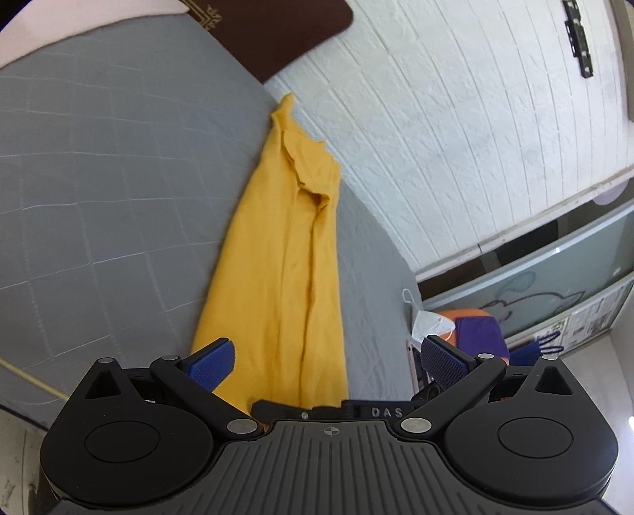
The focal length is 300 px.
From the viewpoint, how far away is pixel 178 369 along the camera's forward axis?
8.5 cm

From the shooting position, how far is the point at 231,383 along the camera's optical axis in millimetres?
202

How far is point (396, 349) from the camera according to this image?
545 mm

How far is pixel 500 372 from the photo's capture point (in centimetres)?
8.1

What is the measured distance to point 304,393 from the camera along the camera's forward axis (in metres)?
0.27

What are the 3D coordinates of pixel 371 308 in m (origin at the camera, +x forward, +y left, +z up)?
(0.520, -0.075, -0.071)

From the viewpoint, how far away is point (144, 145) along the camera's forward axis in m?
0.21

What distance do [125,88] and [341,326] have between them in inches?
15.15

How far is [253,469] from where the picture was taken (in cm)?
4.6

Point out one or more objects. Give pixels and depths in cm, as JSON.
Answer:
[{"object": "grey quilted bed", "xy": [99, 178], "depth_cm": 16.4}, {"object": "white brick wall", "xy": [456, 139], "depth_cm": 64.6}]

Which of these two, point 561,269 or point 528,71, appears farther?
point 561,269

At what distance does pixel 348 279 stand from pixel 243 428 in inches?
16.87

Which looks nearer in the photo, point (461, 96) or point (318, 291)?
point (318, 291)

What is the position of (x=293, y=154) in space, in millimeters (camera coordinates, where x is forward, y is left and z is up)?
(453, 59, 184)

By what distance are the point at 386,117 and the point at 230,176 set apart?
0.45 metres

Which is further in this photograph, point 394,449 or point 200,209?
point 200,209

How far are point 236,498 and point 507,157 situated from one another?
88.7cm

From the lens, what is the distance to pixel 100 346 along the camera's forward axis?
0.13 m
